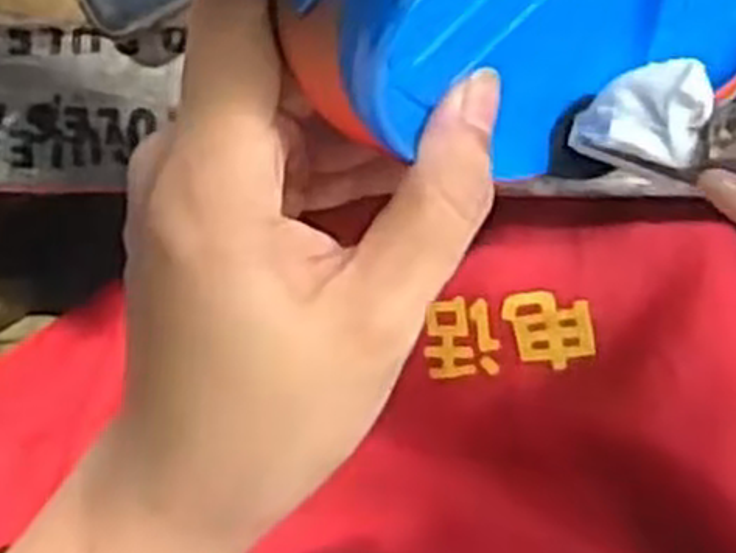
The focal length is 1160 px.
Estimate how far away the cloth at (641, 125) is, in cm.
26.0
